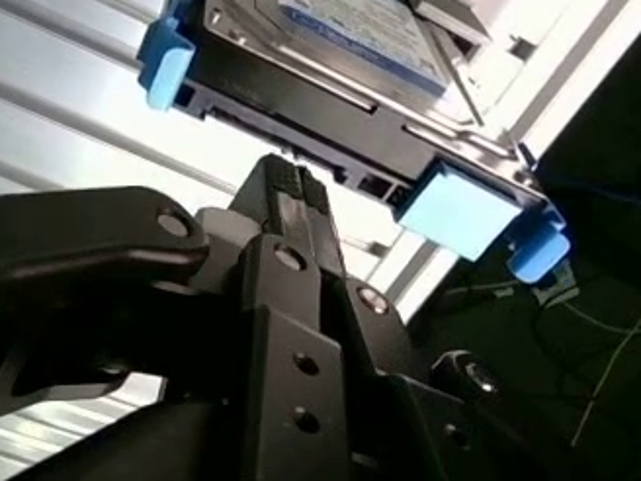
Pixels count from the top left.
**Question:** what is distance between the disk at (x=325, y=0) and the spot at pixel (x=565, y=347)
(Unit: m) Leave out the unit.
**Answer:** 1.444

**Question:** what is distance between the spot at pixel (x=409, y=194) and the spot at pixel (x=153, y=476)
(Unit: m) Leave out the unit.
**Answer:** 0.140

**Question:** what is distance between the spot at pixel (x=403, y=276) and the spot at pixel (x=550, y=415)
(Unit: m) Leave out the unit.
**Answer:** 1.368

